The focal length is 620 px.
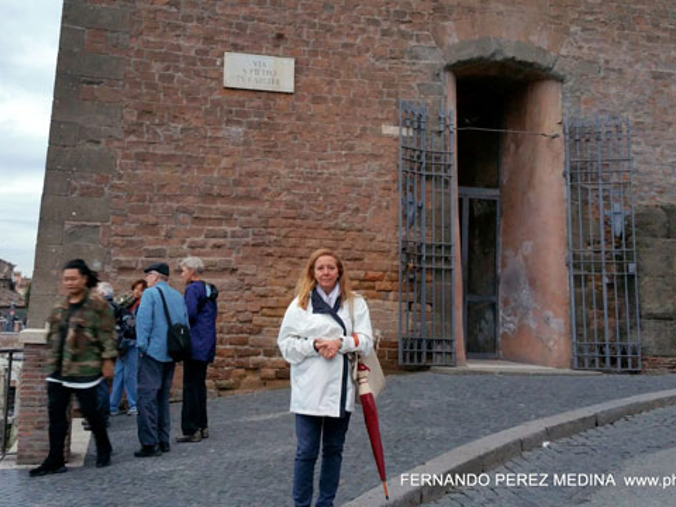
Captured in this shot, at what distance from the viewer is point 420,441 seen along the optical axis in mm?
4769

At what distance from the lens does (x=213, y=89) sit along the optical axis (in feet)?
27.0

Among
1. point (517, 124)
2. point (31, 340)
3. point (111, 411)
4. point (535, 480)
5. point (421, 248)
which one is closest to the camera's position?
point (535, 480)

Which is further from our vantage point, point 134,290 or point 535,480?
point 134,290

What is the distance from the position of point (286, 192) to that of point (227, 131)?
112 centimetres

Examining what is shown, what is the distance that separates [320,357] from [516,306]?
24.4 feet

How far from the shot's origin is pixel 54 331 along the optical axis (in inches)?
175

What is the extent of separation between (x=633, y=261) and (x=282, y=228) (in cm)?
500

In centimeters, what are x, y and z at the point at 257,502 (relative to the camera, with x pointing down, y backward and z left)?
(143, -355, 47)

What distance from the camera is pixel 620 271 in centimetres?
897

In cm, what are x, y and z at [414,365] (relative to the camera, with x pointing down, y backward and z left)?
(150, -832, -103)

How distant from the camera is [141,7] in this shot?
26.6ft

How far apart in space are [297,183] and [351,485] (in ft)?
16.9

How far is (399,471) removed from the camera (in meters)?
3.96

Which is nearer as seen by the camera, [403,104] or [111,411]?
[111,411]

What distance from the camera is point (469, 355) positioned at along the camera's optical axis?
10198 millimetres

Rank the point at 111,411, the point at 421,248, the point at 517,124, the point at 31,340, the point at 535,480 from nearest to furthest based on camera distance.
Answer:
the point at 535,480
the point at 31,340
the point at 111,411
the point at 421,248
the point at 517,124

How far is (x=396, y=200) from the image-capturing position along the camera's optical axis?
8.62 metres

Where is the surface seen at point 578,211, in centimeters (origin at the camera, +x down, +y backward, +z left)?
(-61, -916, -355)

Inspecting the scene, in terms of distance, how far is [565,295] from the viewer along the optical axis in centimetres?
904

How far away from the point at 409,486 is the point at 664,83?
875cm

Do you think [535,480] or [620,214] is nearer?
[535,480]

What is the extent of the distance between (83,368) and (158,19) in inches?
214
